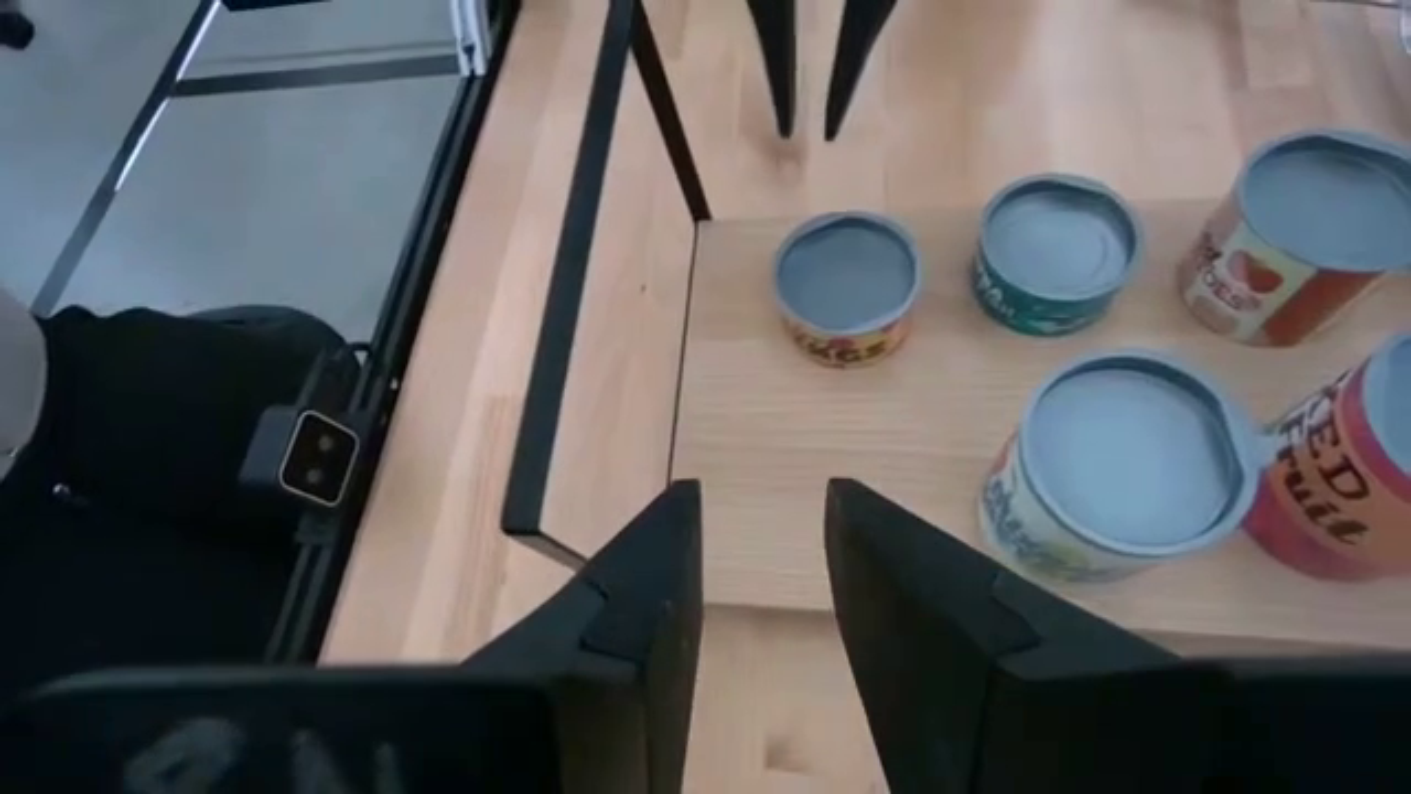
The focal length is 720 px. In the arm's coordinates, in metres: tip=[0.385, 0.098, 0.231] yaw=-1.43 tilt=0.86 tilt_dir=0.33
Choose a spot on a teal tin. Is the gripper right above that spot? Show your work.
Teal tin: at (1061, 230)
Going straight down, the gripper lands at: (842, 687)
Error right in the picture ~ 0.112 m
Error up in the picture ~ 0.177 m
Picture right, in the arm's axes = (cos(yaw), sin(yaw)) = (cos(-1.43), sin(-1.43)) = (0.140, -0.990)
Picture up, in the arm's axes = (-sin(yaw), cos(yaw)) = (0.990, 0.140)
Move = error right * picture right + error up * picture up = 0.112 * (0.140, -0.990) + 0.177 * (0.990, 0.140) = (0.191, -0.086) m
Target = tip + move = (0.385, 0.098) + (0.191, -0.086) = (0.576, 0.012) m
Distance to move = sqrt(0.191**2 + (-0.086)**2) = 0.209 m
Lined up (within 0.02 m)? 0.209 >= 0.02, so no
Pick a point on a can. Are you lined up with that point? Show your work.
Can: at (1306, 234)
Going straight down, the gripper lands at: (842, 687)
Error right in the picture ~ 0.186 m
Error up in the picture ~ 0.143 m
Picture right, in the arm's axes = (cos(yaw), sin(yaw)) = (cos(-1.43), sin(-1.43)) = (0.140, -0.990)
Picture up, in the arm's axes = (-sin(yaw), cos(yaw)) = (0.990, 0.140)
Move = error right * picture right + error up * picture up = 0.186 * (0.140, -0.990) + 0.143 * (0.990, 0.140) = (0.168, -0.164) m
Target = tip + move = (0.385, 0.098) + (0.168, -0.164) = (0.553, -0.066) m
Distance to move = sqrt(0.168**2 + (-0.164)**2) = 0.235 m
Lined up (within 0.02 m)? 0.235 >= 0.02, so no
